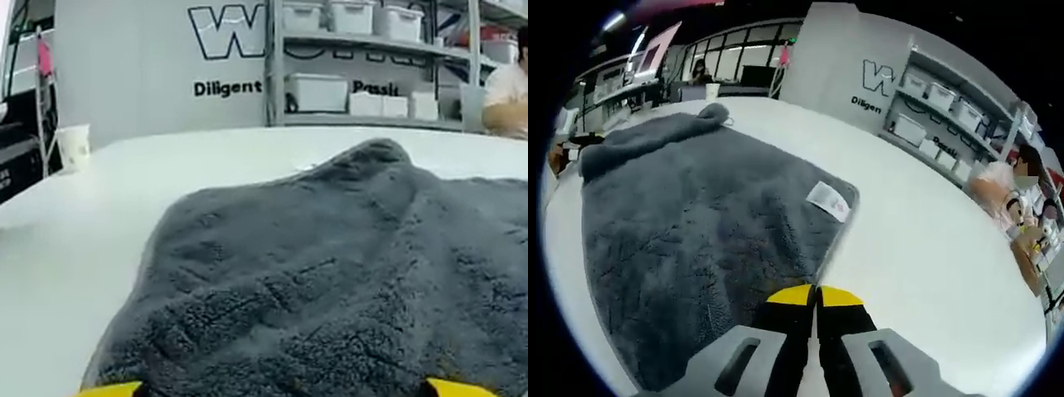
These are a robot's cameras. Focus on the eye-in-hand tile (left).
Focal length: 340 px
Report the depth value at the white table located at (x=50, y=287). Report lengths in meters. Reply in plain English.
Looks like 0.19 m.
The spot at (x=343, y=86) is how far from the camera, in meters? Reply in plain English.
2.31 m.
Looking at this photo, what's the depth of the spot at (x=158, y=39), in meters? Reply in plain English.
Maybe 2.37 m.
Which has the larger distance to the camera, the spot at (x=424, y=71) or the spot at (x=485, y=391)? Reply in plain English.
Looks like the spot at (x=424, y=71).
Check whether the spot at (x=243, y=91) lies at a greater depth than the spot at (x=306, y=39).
yes
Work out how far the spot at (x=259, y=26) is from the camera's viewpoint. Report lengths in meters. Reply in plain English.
The spot at (x=259, y=26) sits about 2.48 m away.
